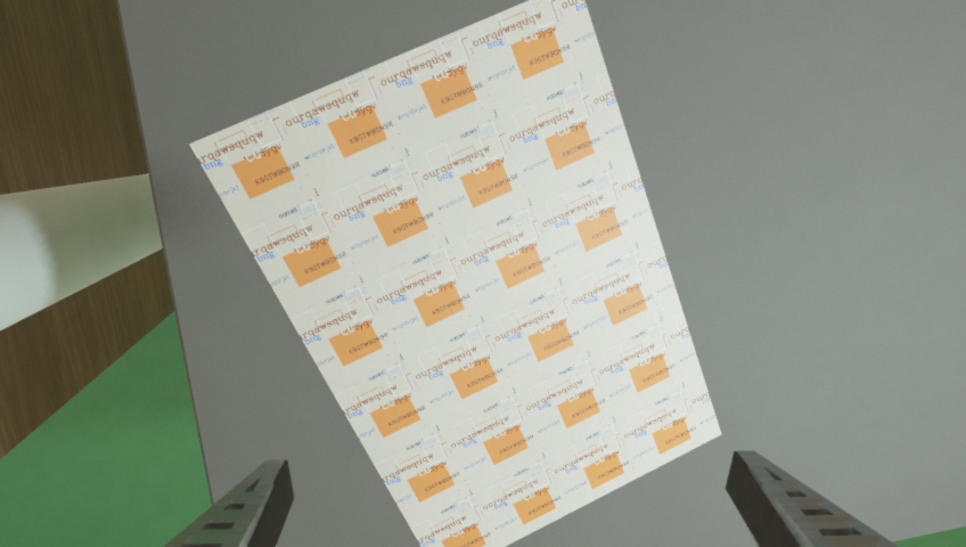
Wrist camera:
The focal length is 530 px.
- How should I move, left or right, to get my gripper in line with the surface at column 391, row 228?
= left
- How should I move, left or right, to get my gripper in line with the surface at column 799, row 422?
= right
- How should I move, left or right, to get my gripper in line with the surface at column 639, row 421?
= right
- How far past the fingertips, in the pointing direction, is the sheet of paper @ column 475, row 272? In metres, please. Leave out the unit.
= 0.179
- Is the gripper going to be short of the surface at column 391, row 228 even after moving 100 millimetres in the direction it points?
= Yes
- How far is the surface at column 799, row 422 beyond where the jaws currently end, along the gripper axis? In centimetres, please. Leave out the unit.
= 19.9
